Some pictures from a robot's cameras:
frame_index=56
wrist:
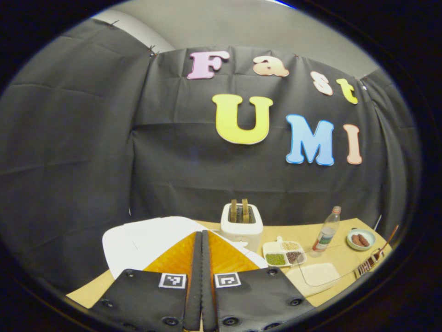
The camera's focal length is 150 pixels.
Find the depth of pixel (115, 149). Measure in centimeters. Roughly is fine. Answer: 76 cm
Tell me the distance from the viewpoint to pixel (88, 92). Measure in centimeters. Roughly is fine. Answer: 45 cm
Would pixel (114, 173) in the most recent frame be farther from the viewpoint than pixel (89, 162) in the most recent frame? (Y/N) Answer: Y
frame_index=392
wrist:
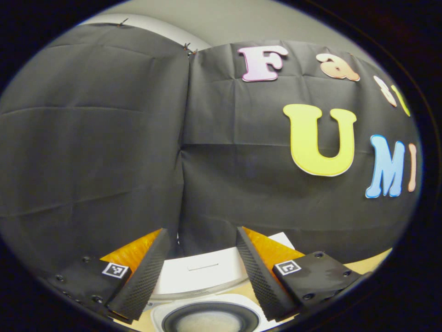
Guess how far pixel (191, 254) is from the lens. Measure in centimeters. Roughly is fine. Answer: 82 cm
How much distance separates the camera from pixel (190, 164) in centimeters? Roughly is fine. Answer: 83 cm
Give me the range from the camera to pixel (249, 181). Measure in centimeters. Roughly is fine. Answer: 67 cm
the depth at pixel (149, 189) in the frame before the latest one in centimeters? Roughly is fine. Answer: 87 cm
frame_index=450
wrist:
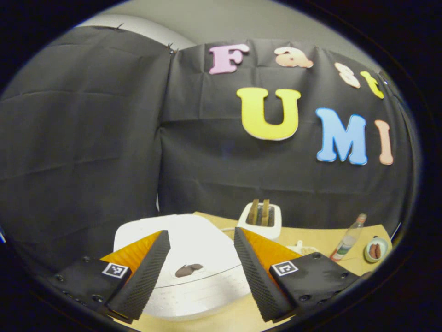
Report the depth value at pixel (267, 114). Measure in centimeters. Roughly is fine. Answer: 72 cm
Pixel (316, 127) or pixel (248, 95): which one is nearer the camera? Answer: pixel (316, 127)
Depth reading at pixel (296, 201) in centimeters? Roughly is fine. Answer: 70 cm
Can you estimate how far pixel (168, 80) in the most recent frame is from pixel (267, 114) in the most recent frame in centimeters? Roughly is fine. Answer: 87 cm
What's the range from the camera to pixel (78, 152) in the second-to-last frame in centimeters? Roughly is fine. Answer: 35 cm
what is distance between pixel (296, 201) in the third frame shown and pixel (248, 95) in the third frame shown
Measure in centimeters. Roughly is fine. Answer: 71 cm
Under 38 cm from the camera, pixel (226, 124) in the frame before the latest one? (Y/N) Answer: N
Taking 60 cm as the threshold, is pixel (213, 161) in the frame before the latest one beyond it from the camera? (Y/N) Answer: Y
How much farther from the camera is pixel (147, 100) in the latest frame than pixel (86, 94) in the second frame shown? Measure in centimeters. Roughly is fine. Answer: 51 cm
